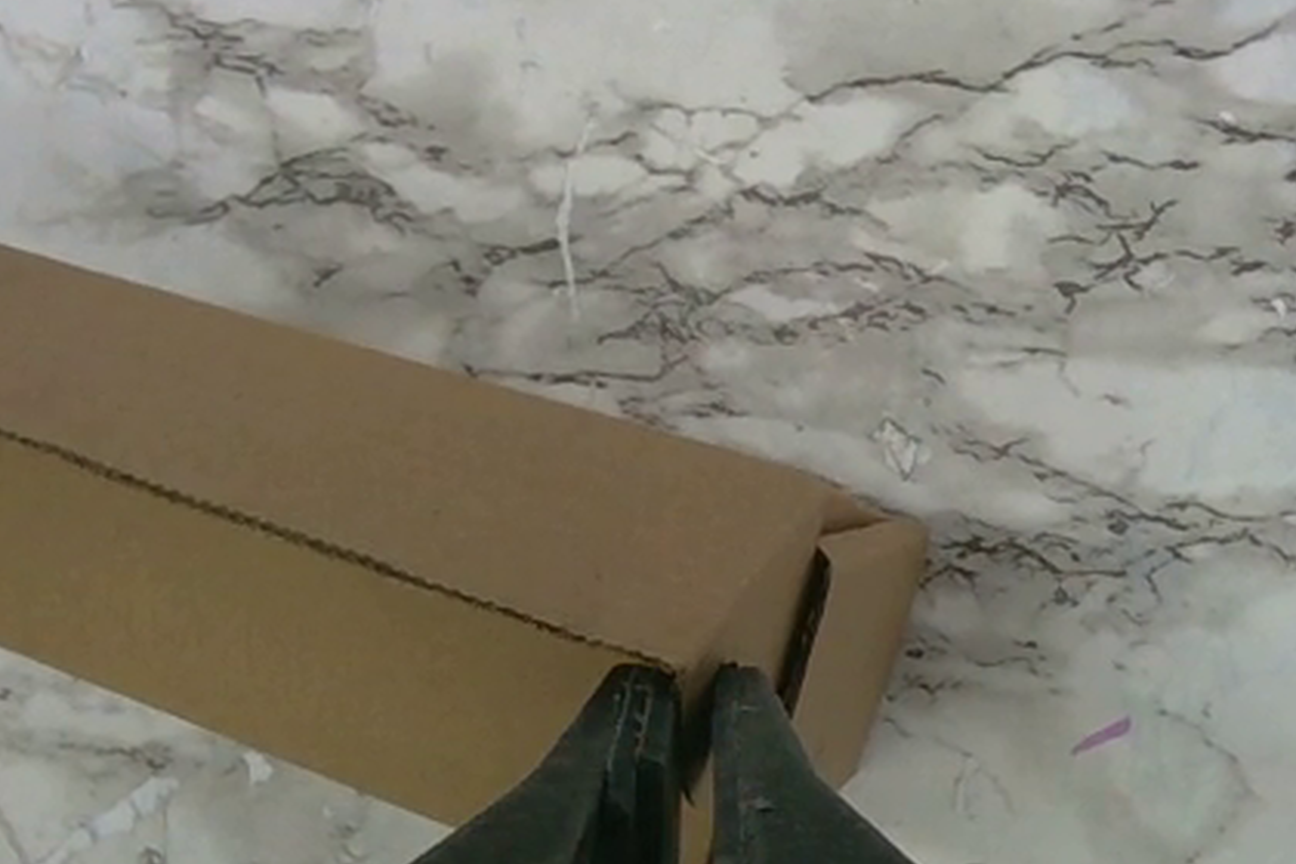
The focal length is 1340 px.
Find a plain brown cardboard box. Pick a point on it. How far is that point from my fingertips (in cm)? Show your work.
Where the fingertips would meet: at (695, 697), depth ≈ 14.9 cm
Plain brown cardboard box: at (322, 541), depth ≈ 15.6 cm
Forward = object depth - fingertip depth = 15.6 - 14.9 = 0.7 cm
Right of the fingertips ≈ -4.4 cm
Down from the fingertips ≈ -1.7 cm
Total distance = sqrt(forward^2 + right^2 + down^2) = sqrt(0.7^2 + (-4.4)^2 + (-1.7)^2) = 4.8 cm
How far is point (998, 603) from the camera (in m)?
0.253
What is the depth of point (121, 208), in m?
0.304
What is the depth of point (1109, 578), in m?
0.247
